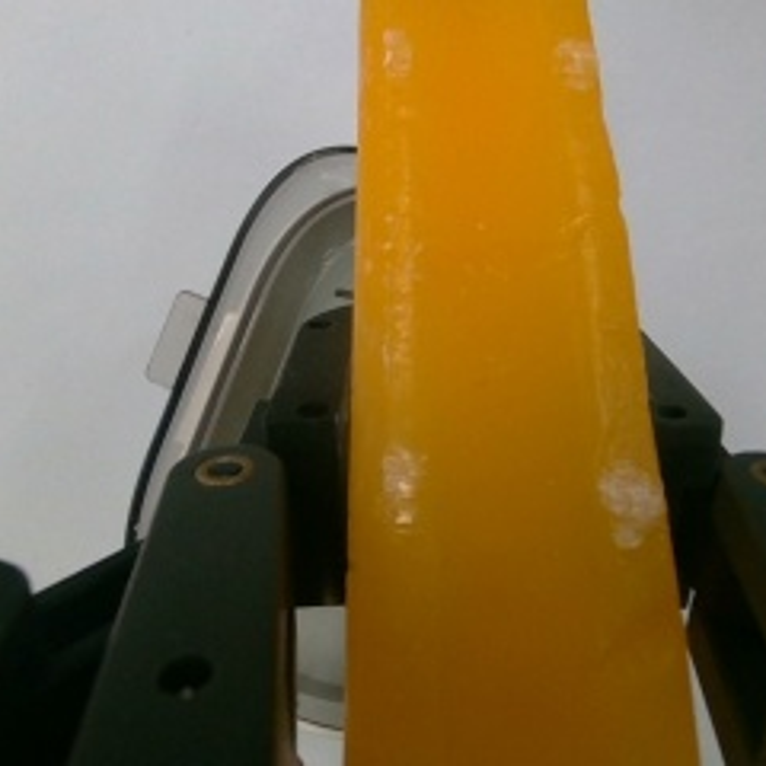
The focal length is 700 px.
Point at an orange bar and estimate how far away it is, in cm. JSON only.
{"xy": [518, 646], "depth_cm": 6.9}
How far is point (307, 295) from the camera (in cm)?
18.3
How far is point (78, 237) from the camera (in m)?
0.217
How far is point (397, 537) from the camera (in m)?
0.072
